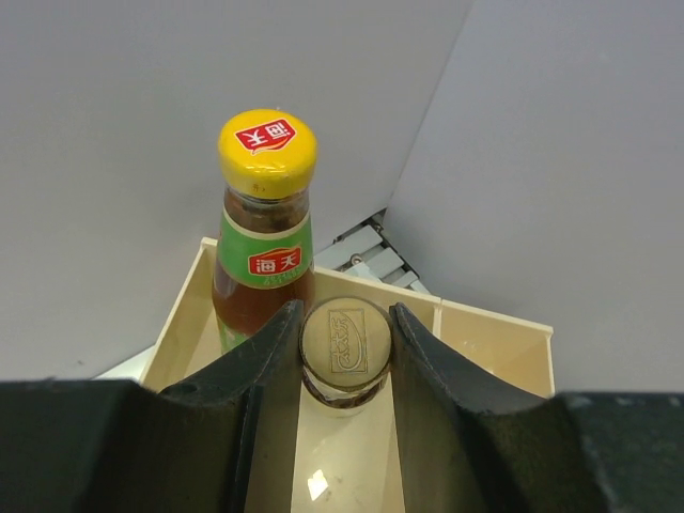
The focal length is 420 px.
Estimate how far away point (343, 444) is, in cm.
27.2
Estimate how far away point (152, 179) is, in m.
0.19
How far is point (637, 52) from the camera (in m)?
0.20
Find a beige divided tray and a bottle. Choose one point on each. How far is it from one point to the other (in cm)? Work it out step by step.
Beige divided tray: pixel (347, 456), depth ≈ 26.8 cm
Bottle: pixel (267, 146), depth ≈ 13.3 cm
Gap across the image ≈ 16.3 cm
Depth gap = 26.8 − 13.3 = 13.5 cm
Total distance = √(gap across the image² + depth gap²) = √(16.3² + 13.5²) = 21.2 cm
